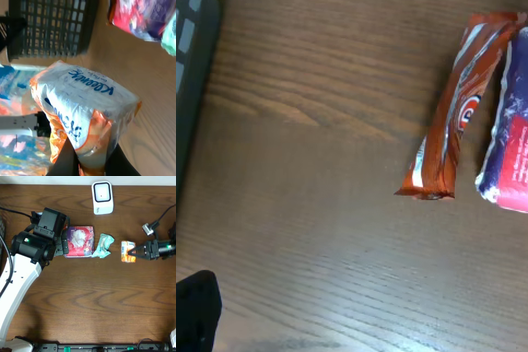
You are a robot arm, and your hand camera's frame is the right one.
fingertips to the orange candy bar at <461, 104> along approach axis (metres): 0.21
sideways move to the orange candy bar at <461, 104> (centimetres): 6 right
